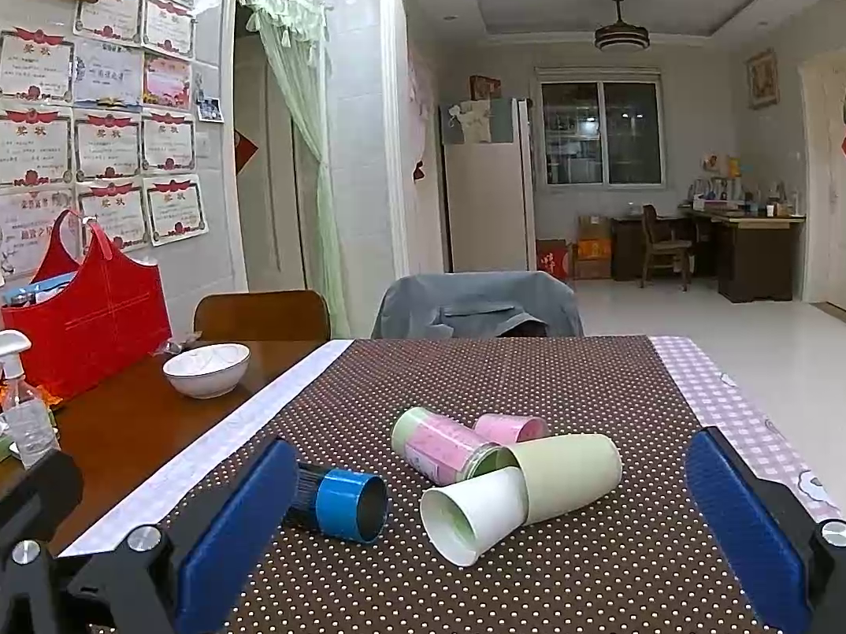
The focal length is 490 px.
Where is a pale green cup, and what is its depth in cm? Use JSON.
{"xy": [572, 470], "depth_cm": 41.1}
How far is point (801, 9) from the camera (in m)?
2.903
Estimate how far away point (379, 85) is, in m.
2.447
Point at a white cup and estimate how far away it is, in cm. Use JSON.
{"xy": [477, 513], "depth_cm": 35.8}
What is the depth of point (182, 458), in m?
0.523
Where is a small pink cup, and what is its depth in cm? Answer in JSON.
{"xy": [510, 427], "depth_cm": 49.6}
